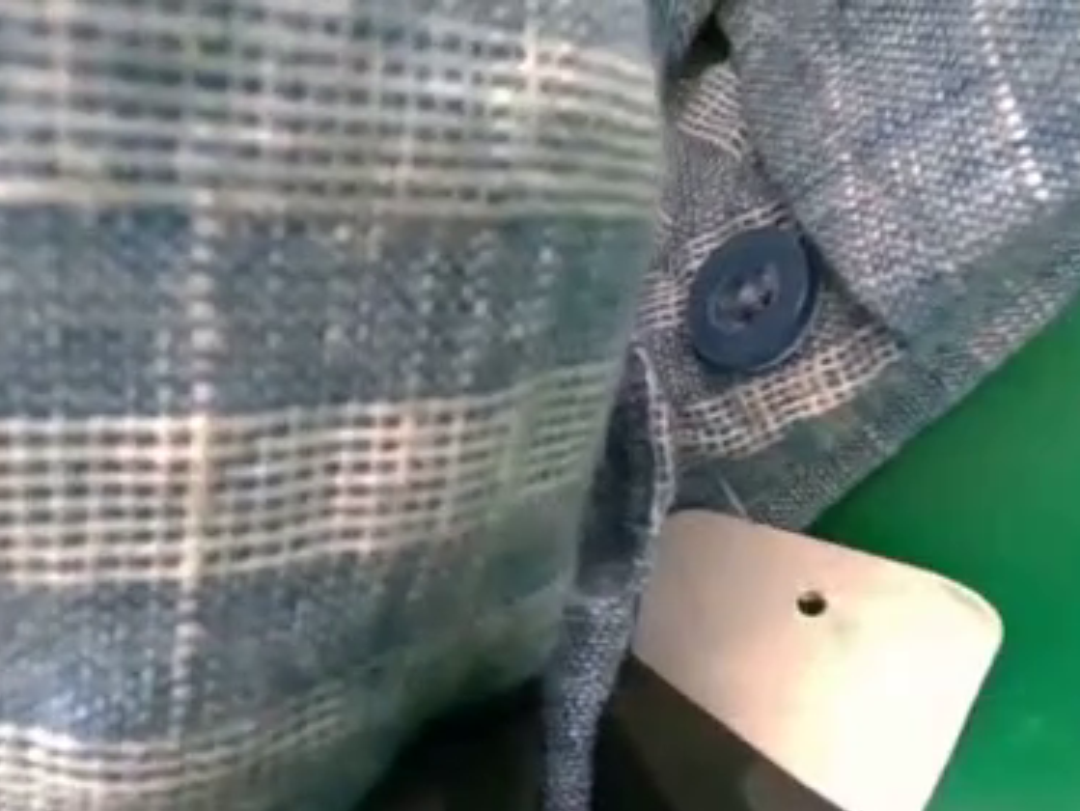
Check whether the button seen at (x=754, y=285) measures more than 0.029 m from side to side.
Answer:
No
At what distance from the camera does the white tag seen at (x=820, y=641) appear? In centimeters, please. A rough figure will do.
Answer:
Estimated at 11 cm.
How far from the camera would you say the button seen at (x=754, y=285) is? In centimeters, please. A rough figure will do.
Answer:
Roughly 10 cm from the viewpoint.
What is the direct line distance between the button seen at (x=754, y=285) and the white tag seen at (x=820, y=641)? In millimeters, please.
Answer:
I get 42 mm.
